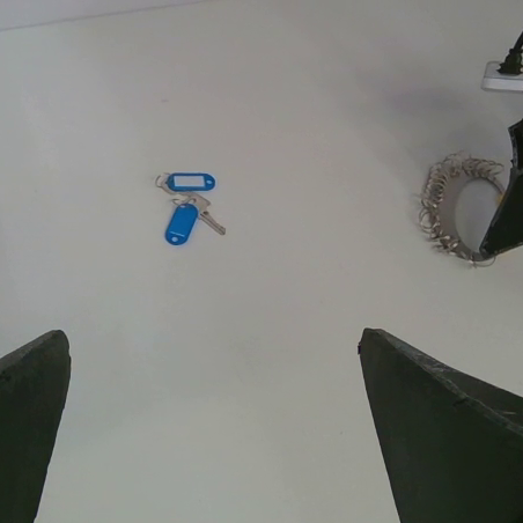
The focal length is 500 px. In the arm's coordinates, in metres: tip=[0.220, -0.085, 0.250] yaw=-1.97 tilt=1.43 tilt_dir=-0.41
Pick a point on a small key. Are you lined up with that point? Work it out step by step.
Small key: at (191, 199)
Going straight down, the gripper lands at: (188, 482)
Offset right in the image ≈ -0.005 m
Offset up in the image ≈ 0.263 m
Image right, in the arm's axes = (cos(yaw), sin(yaw)) = (cos(-1.97), sin(-1.97)) = (-0.389, -0.921)
Image up, in the arm's axes = (-sin(yaw), cos(yaw)) = (0.921, -0.389)
Move = offset right × image right + offset up × image up = -0.005 × (-0.389, -0.921) + 0.263 × (0.921, -0.389) = (0.244, -0.098) m
New position = tip + move = (0.220, -0.085) + (0.244, -0.098) = (0.464, -0.183) m
Length of the move = √(0.244² + (-0.098)²) = 0.263 m
Lined up (within 0.02 m)? 0.263 ≥ 0.02, so no
